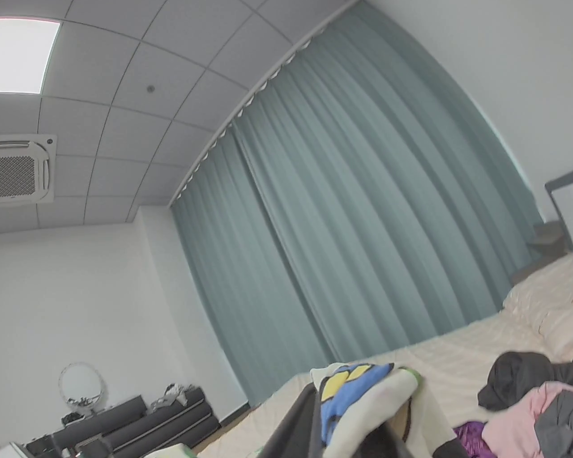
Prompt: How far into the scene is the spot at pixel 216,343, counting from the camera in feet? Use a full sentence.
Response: The photo places the spot at pixel 216,343 at a depth of 8.8 feet.

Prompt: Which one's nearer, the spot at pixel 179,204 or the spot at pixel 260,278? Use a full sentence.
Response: In the comparison between the spot at pixel 179,204 and the spot at pixel 260,278, the closer to the camera is the spot at pixel 260,278.

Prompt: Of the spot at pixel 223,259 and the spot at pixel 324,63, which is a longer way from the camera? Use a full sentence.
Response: Comparing the spot at pixel 324,63 and the spot at pixel 223,259, the more distant object is the spot at pixel 223,259.

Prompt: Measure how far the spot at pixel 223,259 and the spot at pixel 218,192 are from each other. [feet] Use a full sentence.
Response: Measured in 3D, the distance from the spot at pixel 223,259 to the spot at pixel 218,192 is 2.4 feet.

